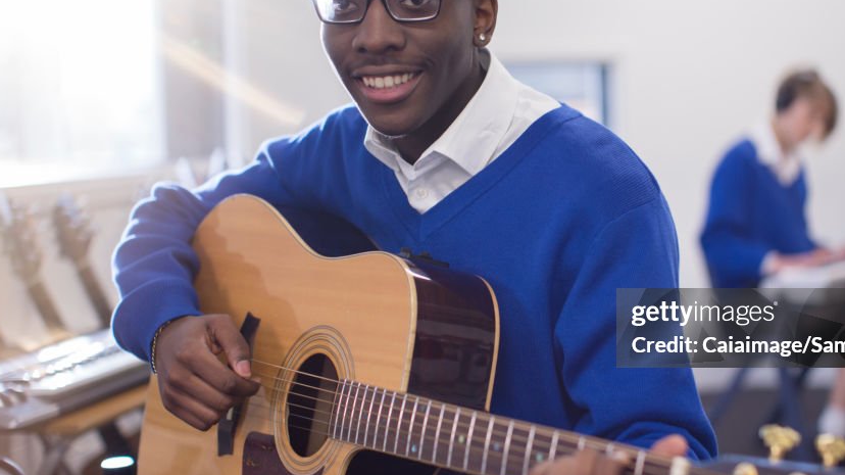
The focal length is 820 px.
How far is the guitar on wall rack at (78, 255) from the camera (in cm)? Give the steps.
Edges: (70, 197), (102, 327)
Actual span ≈ 28.9 cm
Apparent span = √((102 - 70)² + (327 - 197)²) = 134 px
Depth = focal length × actual span / apparent span = 820 × 28.9 / 134 = 176.9 cm
